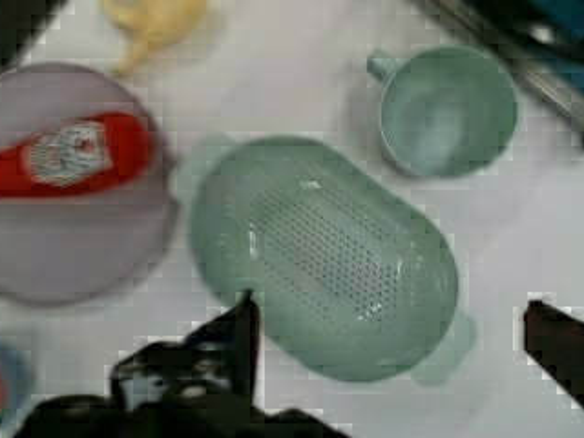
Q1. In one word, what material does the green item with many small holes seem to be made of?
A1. Plastic

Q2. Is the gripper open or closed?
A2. The gripper is open, with its dark fingers spread apart.

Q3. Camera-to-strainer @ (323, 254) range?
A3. ~545 mm

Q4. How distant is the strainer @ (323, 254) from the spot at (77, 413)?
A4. ~456 mm

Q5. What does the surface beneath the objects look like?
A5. It is a plain, smooth, whitish surface.

